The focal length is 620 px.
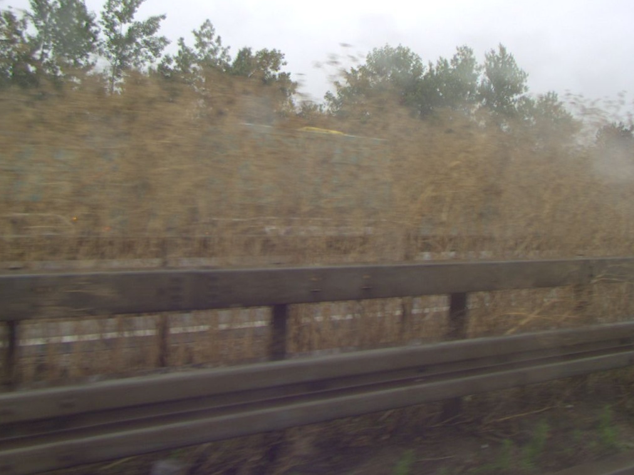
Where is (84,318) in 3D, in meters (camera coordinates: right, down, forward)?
(-0.98, 0.32, 2.56)

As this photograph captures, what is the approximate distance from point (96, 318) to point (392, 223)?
1.80 m

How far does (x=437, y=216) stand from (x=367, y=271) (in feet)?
4.53

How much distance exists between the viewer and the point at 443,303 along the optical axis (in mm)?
4904

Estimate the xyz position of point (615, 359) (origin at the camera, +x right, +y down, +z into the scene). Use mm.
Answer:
(2070, 811, 4417)

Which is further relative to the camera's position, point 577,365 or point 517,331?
point 577,365

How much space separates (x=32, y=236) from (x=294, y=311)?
4.96ft

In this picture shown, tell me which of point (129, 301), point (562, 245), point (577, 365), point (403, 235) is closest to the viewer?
point (129, 301)

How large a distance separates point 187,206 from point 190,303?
48cm

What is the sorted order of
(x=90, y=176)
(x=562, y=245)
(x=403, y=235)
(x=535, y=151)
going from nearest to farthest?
(x=90, y=176), (x=403, y=235), (x=562, y=245), (x=535, y=151)

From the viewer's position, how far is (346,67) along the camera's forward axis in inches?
159

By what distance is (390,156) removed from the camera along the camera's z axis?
3964 millimetres

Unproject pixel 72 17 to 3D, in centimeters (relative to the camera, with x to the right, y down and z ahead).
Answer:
(-132, -115, 324)

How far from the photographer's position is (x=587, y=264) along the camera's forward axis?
4.55 metres

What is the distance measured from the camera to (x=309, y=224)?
368 cm

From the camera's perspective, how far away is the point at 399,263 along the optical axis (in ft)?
12.2

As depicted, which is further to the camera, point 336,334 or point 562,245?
point 562,245

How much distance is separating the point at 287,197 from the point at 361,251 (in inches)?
23.0

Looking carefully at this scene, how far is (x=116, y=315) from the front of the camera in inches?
111

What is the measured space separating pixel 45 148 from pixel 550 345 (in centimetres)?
320

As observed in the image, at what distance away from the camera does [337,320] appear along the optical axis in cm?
405

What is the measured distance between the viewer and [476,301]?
455 cm

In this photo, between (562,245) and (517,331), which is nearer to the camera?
(517,331)
